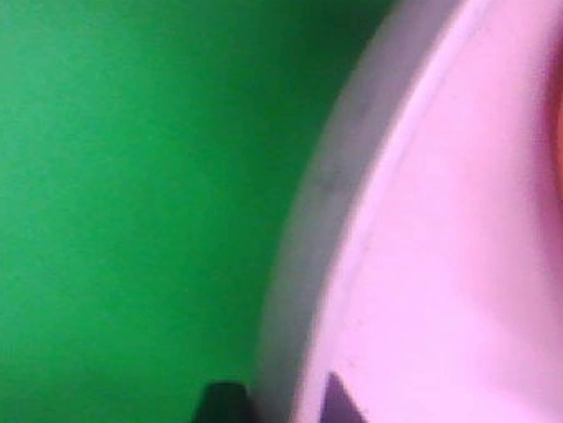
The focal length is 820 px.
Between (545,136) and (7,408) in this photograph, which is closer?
(545,136)

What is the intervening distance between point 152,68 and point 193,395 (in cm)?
9.2

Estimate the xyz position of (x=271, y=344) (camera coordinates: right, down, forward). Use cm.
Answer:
(-0.1, 1.7, 10.3)

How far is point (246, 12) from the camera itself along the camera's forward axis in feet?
0.73

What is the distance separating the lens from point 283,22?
0.23 meters

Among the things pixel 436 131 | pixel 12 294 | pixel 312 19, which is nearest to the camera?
pixel 436 131

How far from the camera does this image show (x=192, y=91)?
21.8 cm

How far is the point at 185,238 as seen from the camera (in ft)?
0.73

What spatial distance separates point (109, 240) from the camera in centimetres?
21.0

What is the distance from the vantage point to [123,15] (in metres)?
0.20

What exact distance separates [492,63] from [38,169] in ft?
0.38

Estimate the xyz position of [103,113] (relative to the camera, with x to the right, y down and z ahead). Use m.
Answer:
(-0.044, -0.024, 0.204)

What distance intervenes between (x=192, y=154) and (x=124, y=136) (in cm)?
2.1

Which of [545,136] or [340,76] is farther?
[340,76]

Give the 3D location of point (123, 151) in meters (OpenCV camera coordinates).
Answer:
(-0.040, -0.015, 0.209)

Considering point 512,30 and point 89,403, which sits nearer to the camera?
point 512,30

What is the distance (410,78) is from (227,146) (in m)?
0.14

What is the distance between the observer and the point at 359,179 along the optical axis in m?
0.09

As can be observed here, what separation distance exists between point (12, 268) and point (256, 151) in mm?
75

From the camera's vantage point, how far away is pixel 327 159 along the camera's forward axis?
0.326 feet

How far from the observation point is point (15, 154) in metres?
0.19

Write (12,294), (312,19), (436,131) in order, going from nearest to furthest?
(436,131) < (12,294) < (312,19)
